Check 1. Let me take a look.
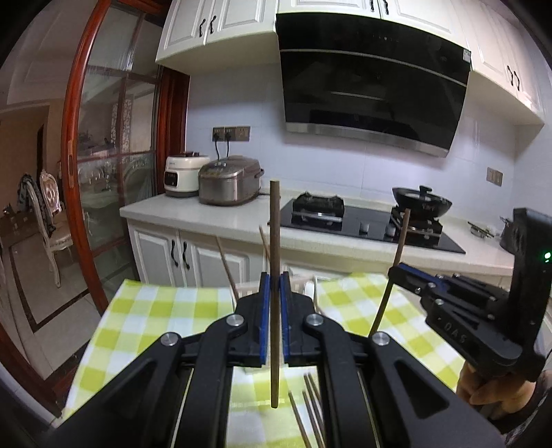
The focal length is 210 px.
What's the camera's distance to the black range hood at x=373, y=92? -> 751 mm
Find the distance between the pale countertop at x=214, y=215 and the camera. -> 842 mm
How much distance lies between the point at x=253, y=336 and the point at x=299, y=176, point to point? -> 1174 mm
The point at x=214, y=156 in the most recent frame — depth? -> 1288 mm
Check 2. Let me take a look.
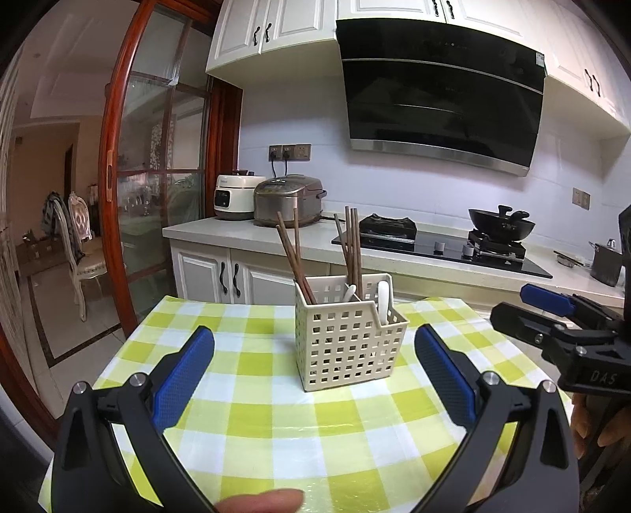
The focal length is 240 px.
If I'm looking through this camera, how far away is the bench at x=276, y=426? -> 250 mm
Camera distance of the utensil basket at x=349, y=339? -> 293 mm
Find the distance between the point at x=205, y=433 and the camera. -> 219 mm
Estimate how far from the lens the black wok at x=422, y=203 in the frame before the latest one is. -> 689 mm
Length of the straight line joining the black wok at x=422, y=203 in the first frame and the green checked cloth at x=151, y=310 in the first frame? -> 959 mm
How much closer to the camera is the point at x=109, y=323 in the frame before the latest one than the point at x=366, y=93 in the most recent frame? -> 502 mm
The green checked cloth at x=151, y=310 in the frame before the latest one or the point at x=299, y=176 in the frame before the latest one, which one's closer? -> the green checked cloth at x=151, y=310 in the frame before the latest one
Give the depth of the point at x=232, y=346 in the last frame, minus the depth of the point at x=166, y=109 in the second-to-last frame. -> -746 mm
